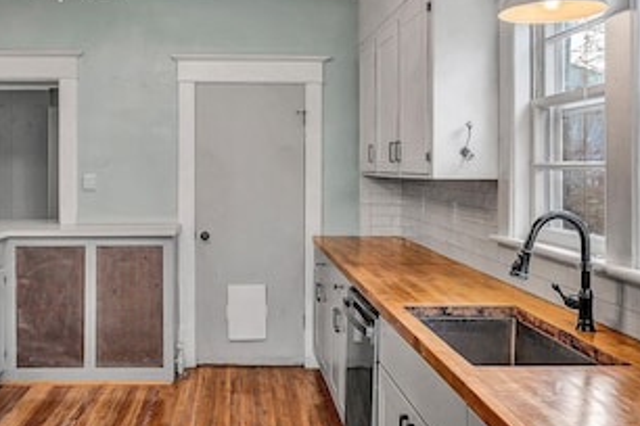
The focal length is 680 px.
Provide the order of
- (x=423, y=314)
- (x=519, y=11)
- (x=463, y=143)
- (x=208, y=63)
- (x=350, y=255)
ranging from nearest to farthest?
(x=519, y=11), (x=423, y=314), (x=463, y=143), (x=350, y=255), (x=208, y=63)

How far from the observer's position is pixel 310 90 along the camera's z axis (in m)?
4.69

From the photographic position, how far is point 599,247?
239cm

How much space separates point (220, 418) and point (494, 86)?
2.25 m

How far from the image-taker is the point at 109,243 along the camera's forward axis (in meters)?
4.21

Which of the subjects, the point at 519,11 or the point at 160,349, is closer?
the point at 519,11

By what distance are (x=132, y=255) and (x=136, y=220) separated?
0.44 meters

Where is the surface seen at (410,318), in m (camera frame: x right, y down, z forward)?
(0.28, 0.33, 2.23)

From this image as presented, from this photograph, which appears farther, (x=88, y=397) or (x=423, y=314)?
(x=88, y=397)

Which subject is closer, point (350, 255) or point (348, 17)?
point (350, 255)

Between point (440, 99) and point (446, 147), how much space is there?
0.21m

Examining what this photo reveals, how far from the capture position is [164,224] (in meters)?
4.53

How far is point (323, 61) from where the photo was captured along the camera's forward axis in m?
4.67

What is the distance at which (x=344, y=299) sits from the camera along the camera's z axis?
3188 millimetres

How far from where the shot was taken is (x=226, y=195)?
15.2 feet

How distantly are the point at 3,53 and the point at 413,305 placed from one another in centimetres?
348

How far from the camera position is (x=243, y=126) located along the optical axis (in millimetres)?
4634

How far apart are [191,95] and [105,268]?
1.30 m

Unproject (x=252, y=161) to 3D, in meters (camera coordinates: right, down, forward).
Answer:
(-0.48, -0.36, 4.65)

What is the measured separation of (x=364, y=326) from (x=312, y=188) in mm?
2113

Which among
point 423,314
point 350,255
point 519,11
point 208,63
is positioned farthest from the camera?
point 208,63

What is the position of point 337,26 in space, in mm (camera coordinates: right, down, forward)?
(113, -1303, 4699)

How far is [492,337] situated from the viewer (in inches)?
96.7
